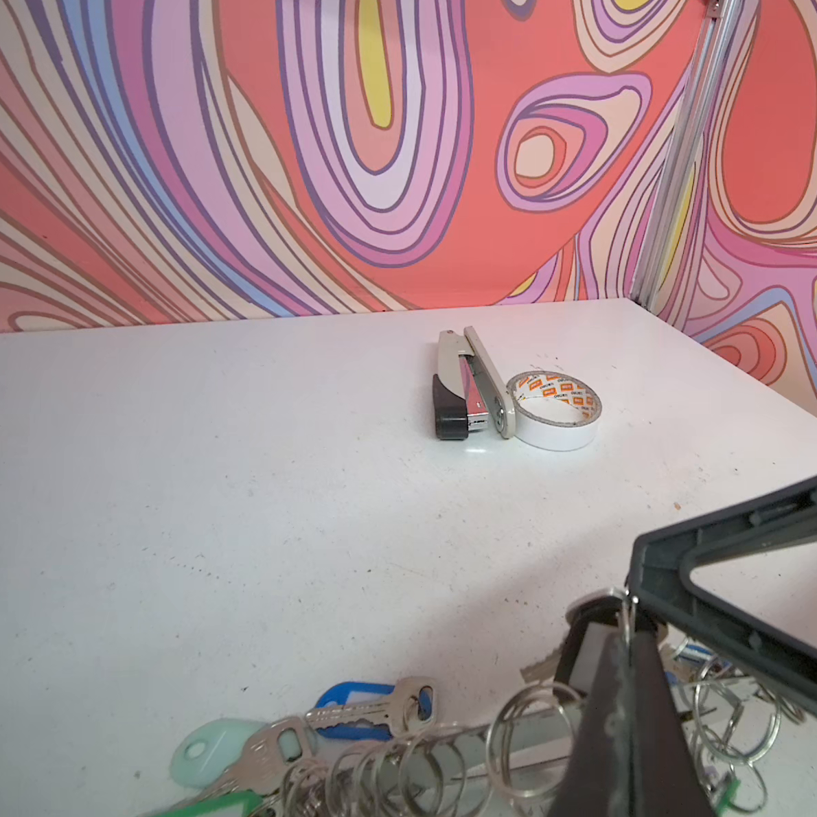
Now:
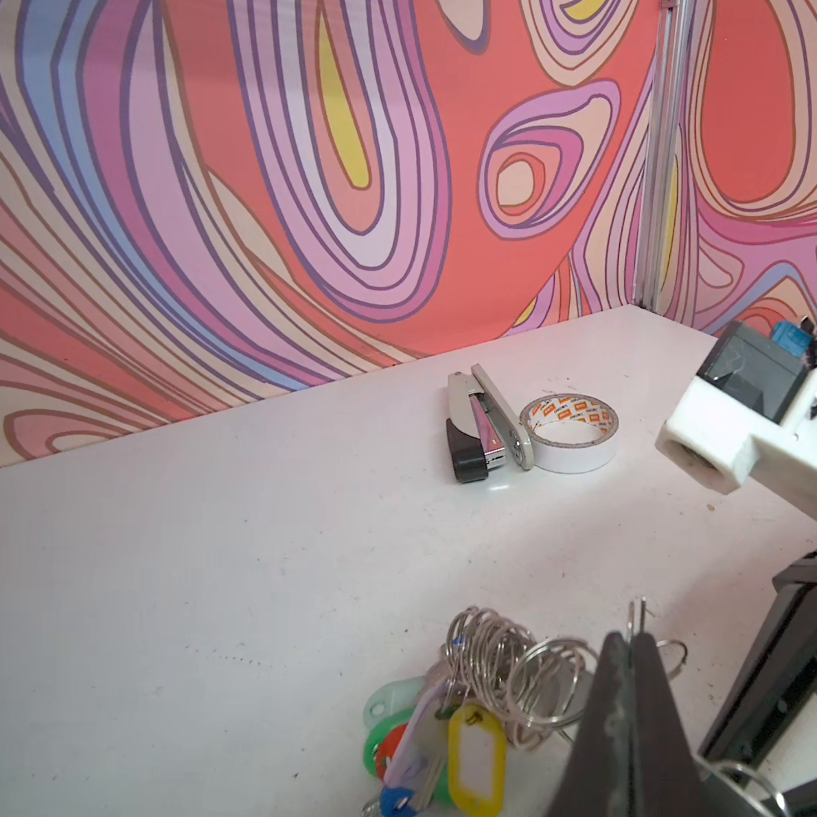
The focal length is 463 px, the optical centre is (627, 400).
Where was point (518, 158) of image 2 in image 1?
[542, 131]
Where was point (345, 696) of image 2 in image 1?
[302, 622]
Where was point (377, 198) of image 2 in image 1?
[395, 142]
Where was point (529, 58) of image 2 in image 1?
[570, 35]
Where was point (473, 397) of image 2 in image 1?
[462, 357]
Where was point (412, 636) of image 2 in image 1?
[375, 577]
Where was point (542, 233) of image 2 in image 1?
[552, 210]
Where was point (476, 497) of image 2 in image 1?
[452, 455]
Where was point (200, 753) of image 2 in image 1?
[149, 653]
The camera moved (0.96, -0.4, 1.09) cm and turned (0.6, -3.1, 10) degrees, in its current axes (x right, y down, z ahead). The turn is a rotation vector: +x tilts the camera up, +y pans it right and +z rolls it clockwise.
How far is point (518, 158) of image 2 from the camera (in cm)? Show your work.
Same point in image 1: (542, 131)
Lens distortion: small, but non-square pixels can throw off triangulation
Depth by eye ≈ 60.2 cm
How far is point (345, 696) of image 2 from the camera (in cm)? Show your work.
Same point in image 1: (302, 622)
Lens distortion: small, but non-square pixels can throw off triangulation
Depth by eye ≈ 23.1 cm
